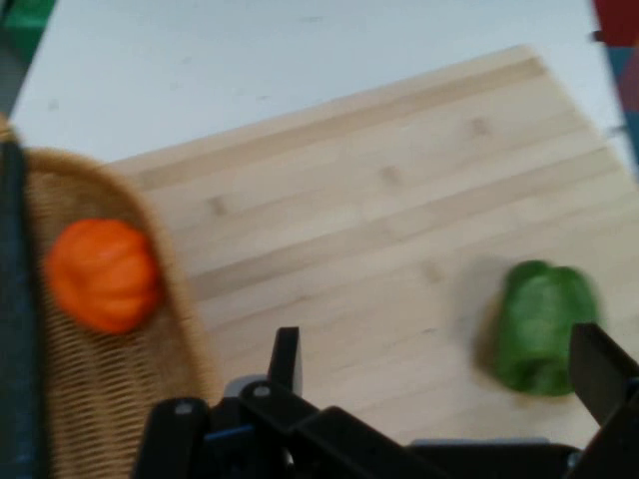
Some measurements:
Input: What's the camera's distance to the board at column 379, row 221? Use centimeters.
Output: It's 50.6 cm away.
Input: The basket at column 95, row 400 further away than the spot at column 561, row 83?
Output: no
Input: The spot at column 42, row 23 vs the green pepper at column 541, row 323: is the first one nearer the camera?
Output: no
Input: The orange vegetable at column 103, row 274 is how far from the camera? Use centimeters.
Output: Its depth is about 40.1 cm.
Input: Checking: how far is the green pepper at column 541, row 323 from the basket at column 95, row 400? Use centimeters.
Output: Somewhere around 31.1 cm.
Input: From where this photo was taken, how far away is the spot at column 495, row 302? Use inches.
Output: Somewhere near 18.2 in.
